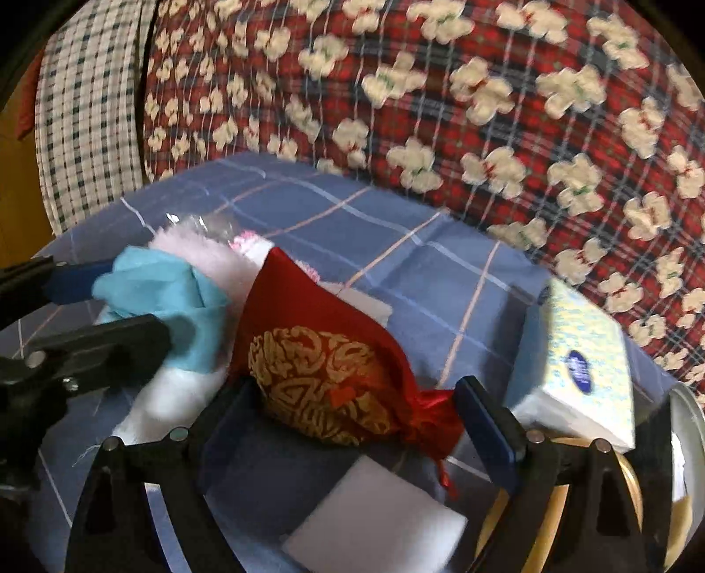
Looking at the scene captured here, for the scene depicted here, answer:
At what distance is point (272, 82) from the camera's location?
305 mm

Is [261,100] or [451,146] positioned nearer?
[451,146]

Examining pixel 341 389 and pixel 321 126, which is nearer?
pixel 341 389

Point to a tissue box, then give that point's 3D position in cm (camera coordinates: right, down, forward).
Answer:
[577, 362], at (12.9, 3.4, 11.5)

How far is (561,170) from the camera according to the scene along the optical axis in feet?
0.671

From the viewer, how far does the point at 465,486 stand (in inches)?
4.41

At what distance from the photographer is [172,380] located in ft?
0.316

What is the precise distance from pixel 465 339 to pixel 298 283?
145 millimetres

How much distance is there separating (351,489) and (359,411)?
0.106ft

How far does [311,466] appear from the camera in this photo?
0.112m

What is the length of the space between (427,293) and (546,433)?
0.141m

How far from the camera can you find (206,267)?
3.99 inches

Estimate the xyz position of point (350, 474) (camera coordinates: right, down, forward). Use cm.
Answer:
(-0.2, 6.6, 9.0)

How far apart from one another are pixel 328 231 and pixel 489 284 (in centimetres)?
16.5

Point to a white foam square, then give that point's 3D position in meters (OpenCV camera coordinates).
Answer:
[379, 520], at (0.009, 0.082, 0.077)

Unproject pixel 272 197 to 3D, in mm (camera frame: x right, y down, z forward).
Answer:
(-97, -123, 287)

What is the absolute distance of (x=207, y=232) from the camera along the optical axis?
13.1cm

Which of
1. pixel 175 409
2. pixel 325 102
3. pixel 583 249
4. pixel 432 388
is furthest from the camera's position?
pixel 325 102

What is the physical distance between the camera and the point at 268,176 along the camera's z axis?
1.094ft

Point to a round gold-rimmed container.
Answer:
(630, 485)

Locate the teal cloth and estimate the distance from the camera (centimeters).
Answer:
(163, 291), 9.4 centimeters
